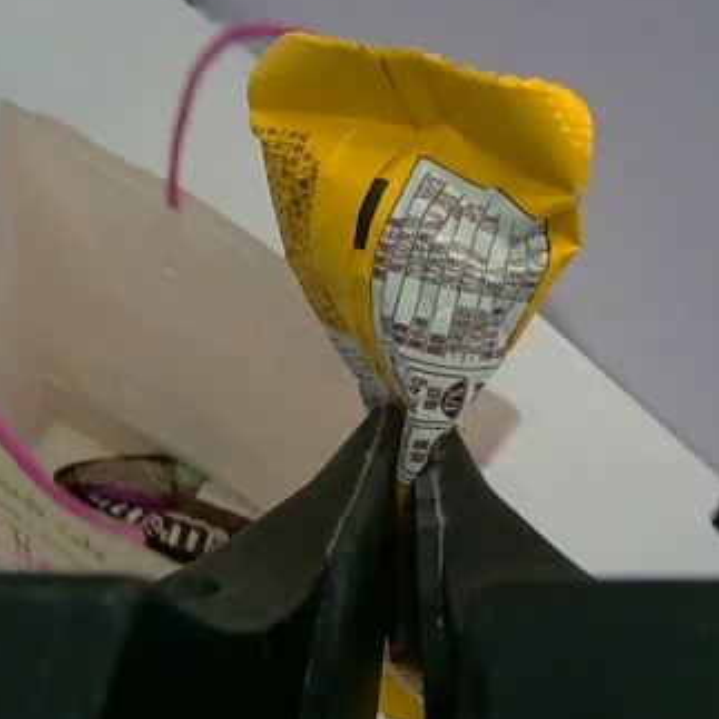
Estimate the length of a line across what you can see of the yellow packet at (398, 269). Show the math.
Actual size: about 5.0 cm
Edge pixels: (378, 401), (431, 55)
Apparent size = sqrt((431 - 378)^2 + (401 - 55)^2) = 350 px
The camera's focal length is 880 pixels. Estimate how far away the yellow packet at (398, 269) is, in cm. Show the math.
Depth = focal length * actual size / apparent size = 880 * 5.0 / 350 = 12.6 cm
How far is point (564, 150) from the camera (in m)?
0.108
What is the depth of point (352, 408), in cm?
33.1
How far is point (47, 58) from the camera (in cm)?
62.5
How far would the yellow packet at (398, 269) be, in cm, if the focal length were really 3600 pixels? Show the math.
Depth = focal length * actual size / apparent size = 3600 * 5.0 / 350 = 51.4 cm
